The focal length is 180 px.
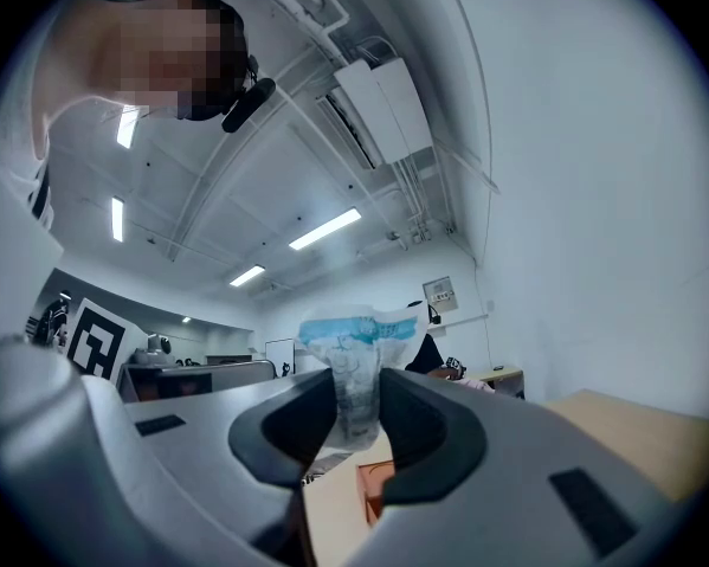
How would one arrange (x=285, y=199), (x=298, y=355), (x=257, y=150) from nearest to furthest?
(x=257, y=150) → (x=285, y=199) → (x=298, y=355)

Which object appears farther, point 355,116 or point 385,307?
point 385,307

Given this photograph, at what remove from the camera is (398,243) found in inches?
130.01

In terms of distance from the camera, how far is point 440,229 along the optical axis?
291.1 cm

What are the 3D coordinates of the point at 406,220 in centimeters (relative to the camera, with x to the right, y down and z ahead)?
(88.0, -105.8, 285.4)

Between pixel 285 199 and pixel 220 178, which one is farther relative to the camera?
pixel 285 199

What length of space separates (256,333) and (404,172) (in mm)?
5337

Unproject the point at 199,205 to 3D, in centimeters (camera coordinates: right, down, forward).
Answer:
(-243.0, -121.1, 213.9)

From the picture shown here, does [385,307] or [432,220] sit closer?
[432,220]

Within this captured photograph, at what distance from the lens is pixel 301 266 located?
4.005 metres

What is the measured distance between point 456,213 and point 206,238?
15.242ft

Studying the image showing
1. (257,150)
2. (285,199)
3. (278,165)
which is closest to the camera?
(257,150)

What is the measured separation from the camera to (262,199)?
247.0cm

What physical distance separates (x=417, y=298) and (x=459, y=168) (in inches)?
78.99

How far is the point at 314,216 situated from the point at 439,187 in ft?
6.662

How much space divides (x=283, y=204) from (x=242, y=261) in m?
2.077

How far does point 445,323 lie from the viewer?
2.541 meters

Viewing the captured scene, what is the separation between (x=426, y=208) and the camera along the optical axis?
2.473m

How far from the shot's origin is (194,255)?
3260 mm

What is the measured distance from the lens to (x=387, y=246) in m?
3.398

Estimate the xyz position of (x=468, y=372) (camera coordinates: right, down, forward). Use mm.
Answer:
(1615, 1273, 2158)

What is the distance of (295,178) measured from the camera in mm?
2227

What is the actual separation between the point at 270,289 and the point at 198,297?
191.4 cm
